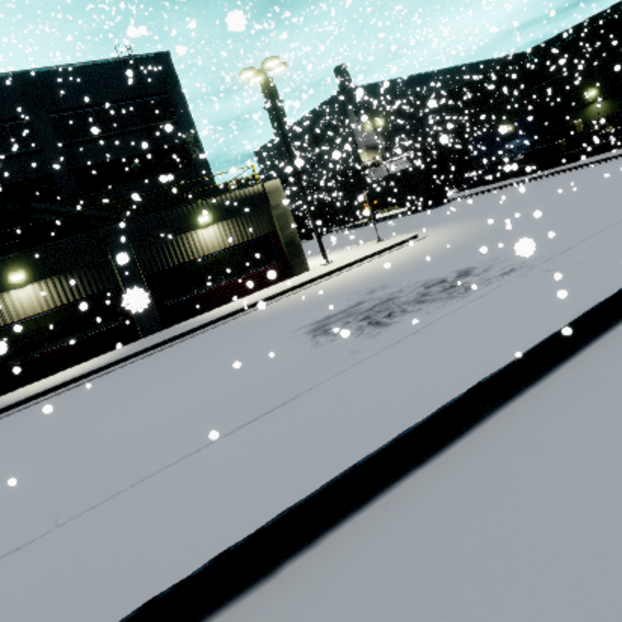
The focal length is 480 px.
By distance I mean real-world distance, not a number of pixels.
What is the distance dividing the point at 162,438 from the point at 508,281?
7.50 m

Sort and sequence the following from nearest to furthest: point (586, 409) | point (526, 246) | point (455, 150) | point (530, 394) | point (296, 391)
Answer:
point (526, 246), point (586, 409), point (530, 394), point (296, 391), point (455, 150)

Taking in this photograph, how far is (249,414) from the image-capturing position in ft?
24.6

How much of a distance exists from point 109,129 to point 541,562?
99.1ft

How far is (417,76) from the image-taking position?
60549 mm

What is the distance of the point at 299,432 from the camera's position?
638 cm

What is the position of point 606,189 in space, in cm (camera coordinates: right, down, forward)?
(1198, -499, 1989)

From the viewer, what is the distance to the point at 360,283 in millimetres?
17618

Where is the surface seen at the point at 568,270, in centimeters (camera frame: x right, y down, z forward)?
(498, -80, 951)

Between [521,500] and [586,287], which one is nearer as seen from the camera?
[521,500]

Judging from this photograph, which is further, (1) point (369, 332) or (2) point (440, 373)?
(1) point (369, 332)

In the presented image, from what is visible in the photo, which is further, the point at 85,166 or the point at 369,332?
the point at 85,166

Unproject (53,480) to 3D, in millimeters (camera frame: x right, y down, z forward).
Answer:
(-4497, 2945, 8393)

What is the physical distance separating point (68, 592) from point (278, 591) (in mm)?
2012

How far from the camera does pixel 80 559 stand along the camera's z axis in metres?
5.12

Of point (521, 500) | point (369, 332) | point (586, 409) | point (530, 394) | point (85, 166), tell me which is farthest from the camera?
point (85, 166)

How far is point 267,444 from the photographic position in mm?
6345

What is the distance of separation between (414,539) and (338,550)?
73 centimetres

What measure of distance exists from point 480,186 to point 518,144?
34.7ft

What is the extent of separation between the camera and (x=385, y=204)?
4569 cm

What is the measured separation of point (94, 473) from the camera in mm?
8130

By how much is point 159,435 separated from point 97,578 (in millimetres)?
4263

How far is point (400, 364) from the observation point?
758cm
